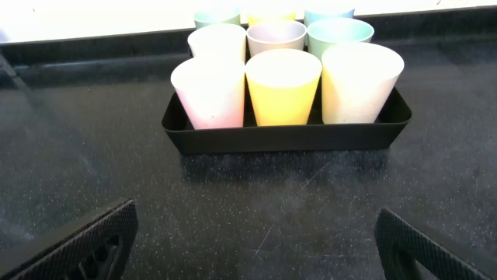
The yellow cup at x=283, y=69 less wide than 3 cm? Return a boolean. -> False
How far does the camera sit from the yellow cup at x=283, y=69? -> 27.5 cm or so.
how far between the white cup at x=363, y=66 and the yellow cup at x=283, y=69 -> They're about 8.6 cm apart.
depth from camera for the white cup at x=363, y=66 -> I'd say 27.2 cm.
